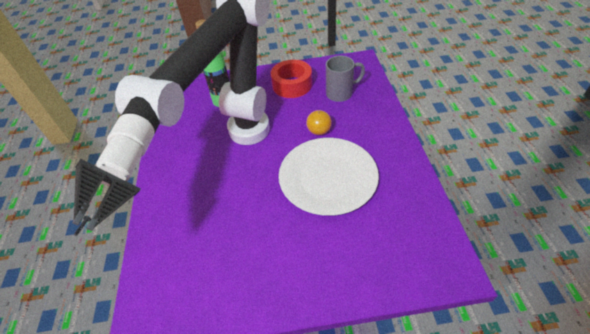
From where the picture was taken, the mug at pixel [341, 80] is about 37 inches away.
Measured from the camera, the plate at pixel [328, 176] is 33 inches away.
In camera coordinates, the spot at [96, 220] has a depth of 20 inches.
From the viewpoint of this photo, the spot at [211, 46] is 28 inches away.
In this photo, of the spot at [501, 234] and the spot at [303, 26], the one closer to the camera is the spot at [501, 234].
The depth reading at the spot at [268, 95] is 41 inches.
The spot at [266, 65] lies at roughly 45 inches from the camera.
